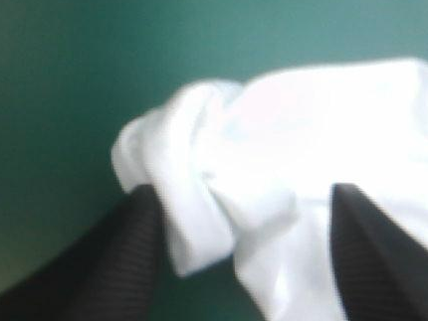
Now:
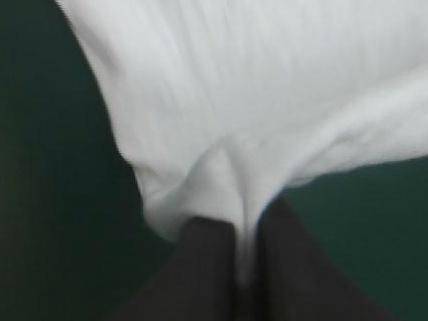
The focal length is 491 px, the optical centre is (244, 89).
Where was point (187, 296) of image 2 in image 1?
on the gripper
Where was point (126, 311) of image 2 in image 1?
on the gripper
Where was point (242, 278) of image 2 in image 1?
on the gripper
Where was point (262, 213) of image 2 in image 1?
on the gripper
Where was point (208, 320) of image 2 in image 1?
on the gripper
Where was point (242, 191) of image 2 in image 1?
moved
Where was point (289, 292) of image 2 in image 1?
on the gripper
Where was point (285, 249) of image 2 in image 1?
on the gripper
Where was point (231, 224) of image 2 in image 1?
on the gripper
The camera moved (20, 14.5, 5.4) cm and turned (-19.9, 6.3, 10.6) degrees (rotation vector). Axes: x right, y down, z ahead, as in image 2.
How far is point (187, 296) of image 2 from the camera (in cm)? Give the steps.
Match in image 1: it moves with the camera, so can't triangulate
Depth ≈ 7.2 cm
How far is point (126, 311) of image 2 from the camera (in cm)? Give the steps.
Match in image 1: it moves with the camera, so can't triangulate
Depth ≈ 6.8 cm
